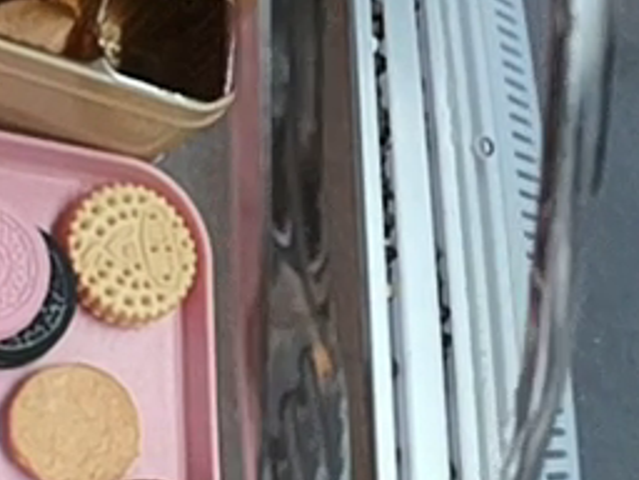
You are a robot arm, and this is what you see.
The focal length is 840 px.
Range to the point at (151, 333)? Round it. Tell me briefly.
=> 28 centimeters, roughly.
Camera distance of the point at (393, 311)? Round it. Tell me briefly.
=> 36 centimeters.
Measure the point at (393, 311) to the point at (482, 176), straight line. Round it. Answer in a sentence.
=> I'd say 9 centimeters.
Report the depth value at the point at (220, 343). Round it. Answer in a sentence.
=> The depth is 30 centimeters.
